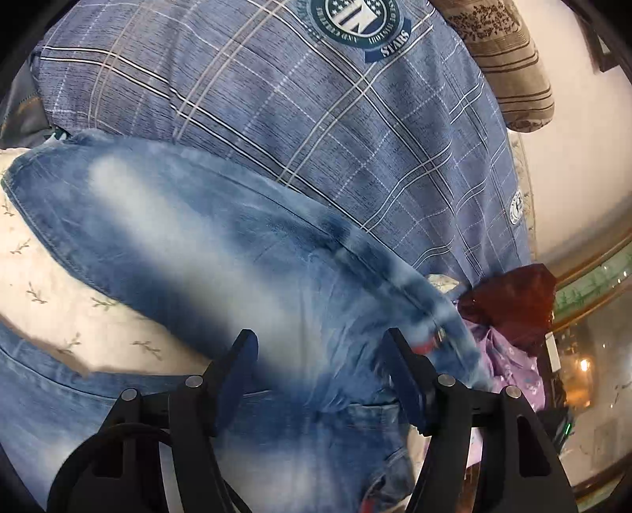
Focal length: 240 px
In terms of depth, which comes first from the camera: the surface at <203, 85> or the surface at <337, 72>?
surface at <203, 85>
Could you check which is nearer to the camera, the blue plaid bedcover at <316, 130> or the spot at <510, 300>?
blue plaid bedcover
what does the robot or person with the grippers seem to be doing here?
it looks like they're handling or folding denim clothing on a bed.
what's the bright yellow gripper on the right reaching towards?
the gripper is black, not yellow; it's by the denim
Given the surface at <341, 122> and the surface at <457, 236>, return the one closer to the camera.
surface at <341, 122>
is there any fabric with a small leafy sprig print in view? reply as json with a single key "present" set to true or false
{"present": true}
Please report the distance between the lens and the surface at <520, 202>. In metres, please. Leave out the unit.
0.447
